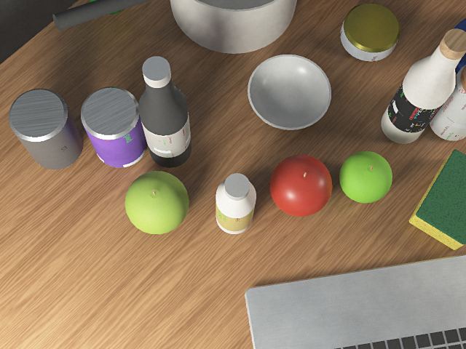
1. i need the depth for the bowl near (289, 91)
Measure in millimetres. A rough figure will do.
946
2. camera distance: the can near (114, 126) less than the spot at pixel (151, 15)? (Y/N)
Y
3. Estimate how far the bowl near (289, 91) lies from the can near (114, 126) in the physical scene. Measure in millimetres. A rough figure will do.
276
